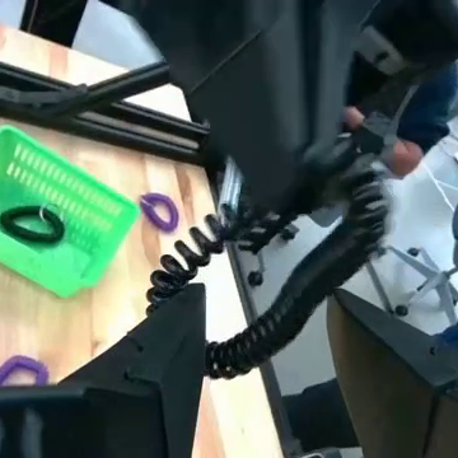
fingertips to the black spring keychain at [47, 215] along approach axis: 0.29 metres.
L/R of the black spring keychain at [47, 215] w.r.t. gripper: Left.
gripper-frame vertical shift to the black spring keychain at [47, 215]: Down by 0.07 metres.
